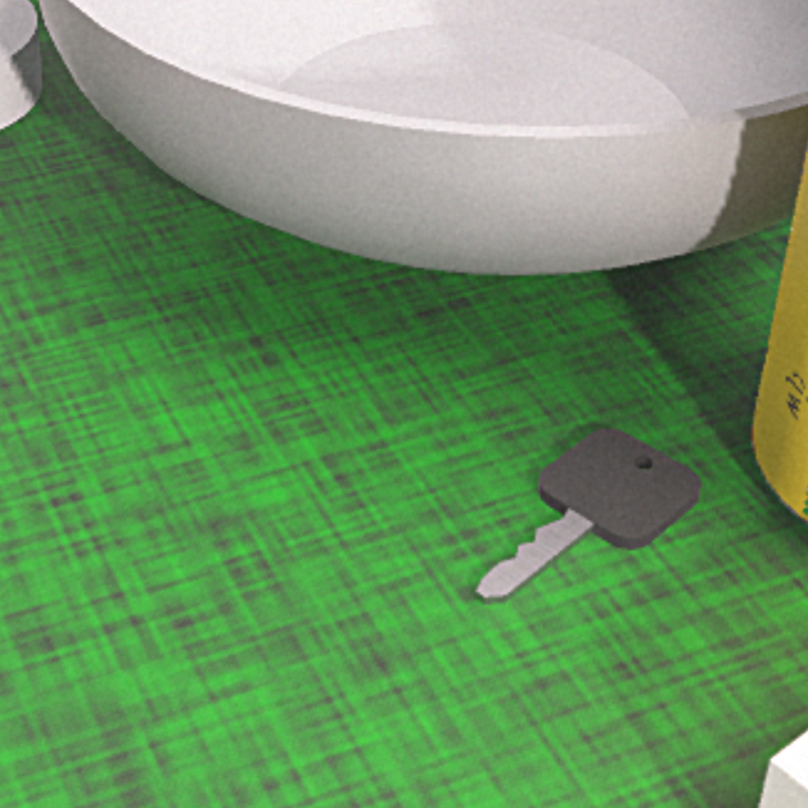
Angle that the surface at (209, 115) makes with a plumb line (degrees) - 3°
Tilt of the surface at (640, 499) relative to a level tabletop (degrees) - 0°
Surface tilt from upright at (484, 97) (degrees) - 90°
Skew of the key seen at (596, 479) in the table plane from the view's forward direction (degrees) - 40°
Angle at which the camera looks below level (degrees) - 40°
